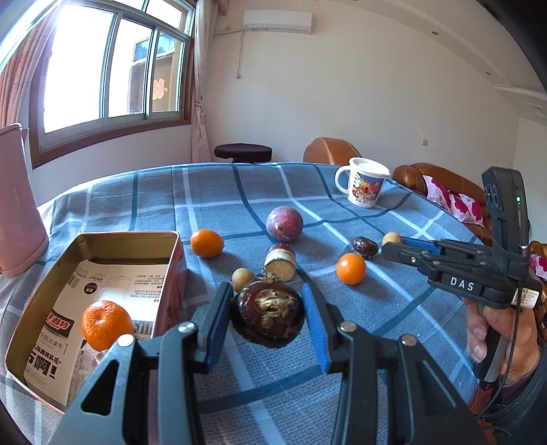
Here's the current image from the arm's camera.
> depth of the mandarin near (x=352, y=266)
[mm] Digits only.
223
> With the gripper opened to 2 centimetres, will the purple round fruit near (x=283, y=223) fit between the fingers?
No
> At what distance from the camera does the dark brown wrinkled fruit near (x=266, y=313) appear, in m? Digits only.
0.101
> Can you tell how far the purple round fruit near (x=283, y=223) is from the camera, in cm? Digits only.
27.7
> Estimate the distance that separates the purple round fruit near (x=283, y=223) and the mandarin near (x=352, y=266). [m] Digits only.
0.106
